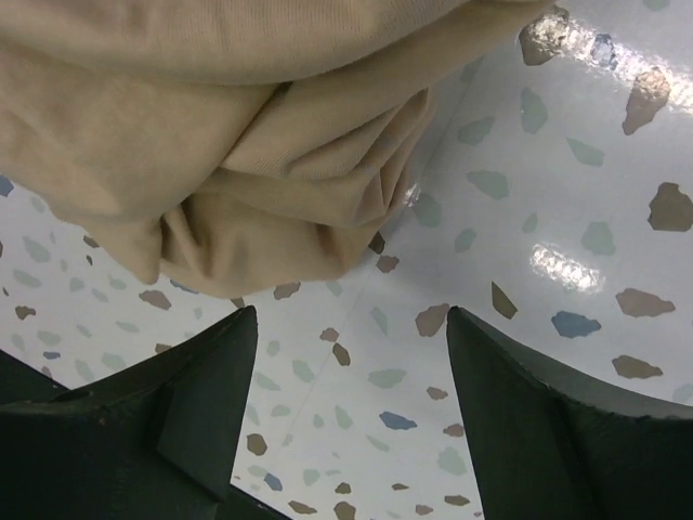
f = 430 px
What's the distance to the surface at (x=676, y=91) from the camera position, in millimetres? 137 millimetres
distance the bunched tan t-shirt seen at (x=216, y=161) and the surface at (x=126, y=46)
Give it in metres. 0.034 metres
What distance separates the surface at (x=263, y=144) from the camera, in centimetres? 11.5 centimetres
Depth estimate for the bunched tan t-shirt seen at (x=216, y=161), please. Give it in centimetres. 11.7 centimetres
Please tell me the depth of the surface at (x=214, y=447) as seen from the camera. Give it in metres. 0.104 metres
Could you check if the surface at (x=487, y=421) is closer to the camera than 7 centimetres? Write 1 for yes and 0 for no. 0
